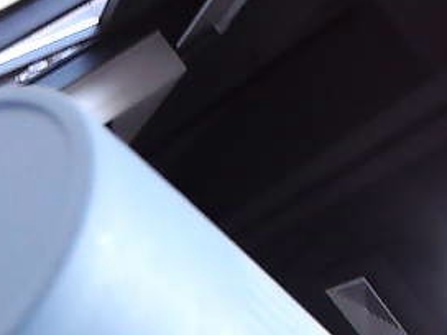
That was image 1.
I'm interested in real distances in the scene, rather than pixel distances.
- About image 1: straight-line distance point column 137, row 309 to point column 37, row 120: 2.9 centimeters
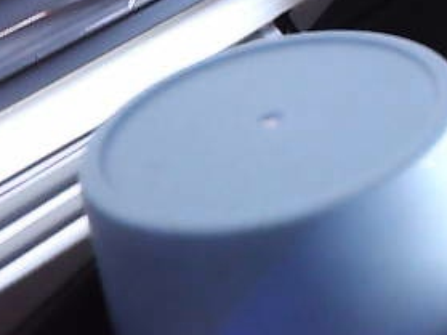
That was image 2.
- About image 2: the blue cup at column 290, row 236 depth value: 8.7 centimeters
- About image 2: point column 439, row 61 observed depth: 10.5 centimeters
